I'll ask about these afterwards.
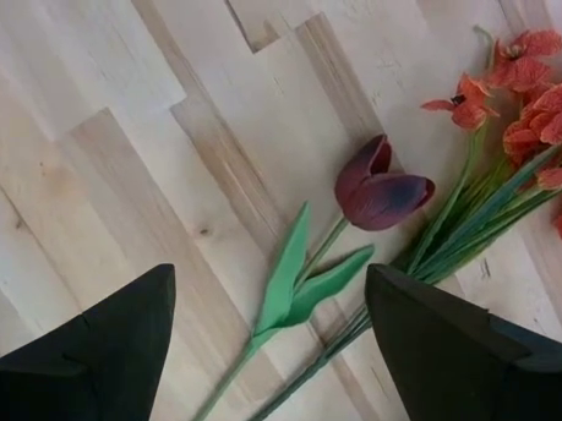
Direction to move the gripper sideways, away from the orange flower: left.
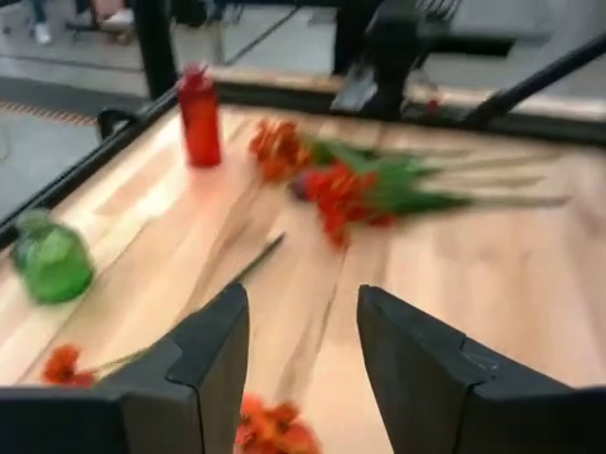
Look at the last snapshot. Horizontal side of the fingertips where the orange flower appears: left
